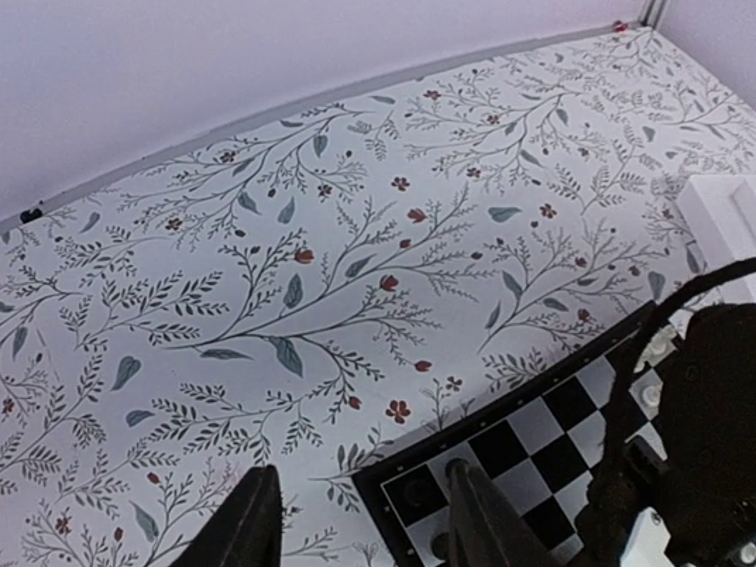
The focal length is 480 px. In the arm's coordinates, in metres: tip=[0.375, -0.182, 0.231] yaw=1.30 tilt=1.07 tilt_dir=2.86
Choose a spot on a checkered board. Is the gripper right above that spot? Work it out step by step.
Checkered board: at (535, 440)
Spot straight below the gripper: (357, 529)
Gap right in the image ~ 0.120 m
Gap up in the image ~ 0.053 m
Image right, in the arm's axes = (cos(yaw), sin(yaw)) = (cos(1.30), sin(1.30)) = (0.267, 0.964)
Image up, in the arm's axes = (-sin(yaw), cos(yaw)) = (-0.964, 0.267)
Move = gap right * image right + gap up * image up = 0.120 * (0.267, 0.964) + 0.053 * (-0.964, 0.267) = (-0.019, 0.130) m
New position = tip + move = (0.375, -0.182) + (-0.019, 0.130) = (0.356, -0.052) m
Distance to move = sqrt((-0.019)**2 + 0.130**2) = 0.131 m
Lined up (within 0.02 m)? 0.131 >= 0.02, so no
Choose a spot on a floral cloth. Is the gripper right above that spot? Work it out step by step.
Floral cloth: at (316, 287)
Spot straight below the gripper: (357, 529)
Gap right in the image ~ -0.034 m
Gap up in the image ~ 0.185 m
Image right, in the arm's axes = (cos(yaw), sin(yaw)) = (cos(1.30), sin(1.30)) = (0.267, 0.964)
Image up, in the arm's axes = (-sin(yaw), cos(yaw)) = (-0.964, 0.267)
Move = gap right * image right + gap up * image up = -0.034 * (0.267, 0.964) + 0.185 * (-0.964, 0.267) = (-0.187, 0.017) m
New position = tip + move = (0.375, -0.182) + (-0.187, 0.017) = (0.188, -0.165) m
Distance to move = sqrt((-0.187)**2 + 0.017**2) = 0.188 m
Lined up (within 0.02 m)? 0.188 >= 0.02, so no
